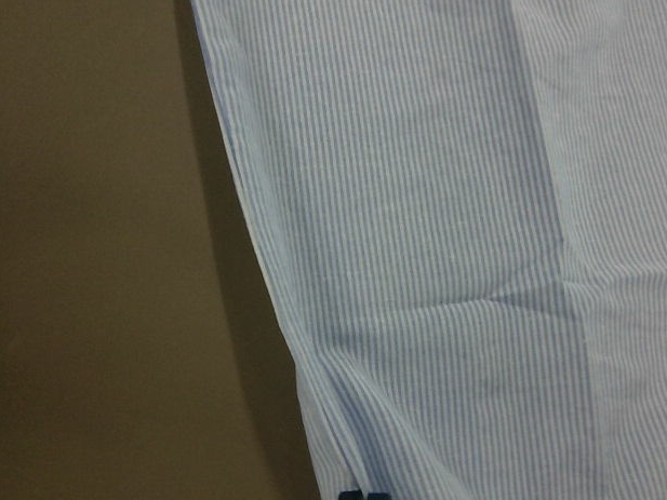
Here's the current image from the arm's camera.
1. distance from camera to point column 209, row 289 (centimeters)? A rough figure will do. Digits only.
19
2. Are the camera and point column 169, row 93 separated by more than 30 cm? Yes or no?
No.
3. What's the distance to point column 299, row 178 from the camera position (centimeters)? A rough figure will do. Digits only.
20
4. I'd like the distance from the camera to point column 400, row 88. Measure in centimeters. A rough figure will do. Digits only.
21
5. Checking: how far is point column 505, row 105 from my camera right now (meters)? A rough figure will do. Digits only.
0.21
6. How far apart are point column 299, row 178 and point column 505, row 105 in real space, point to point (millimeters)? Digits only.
92
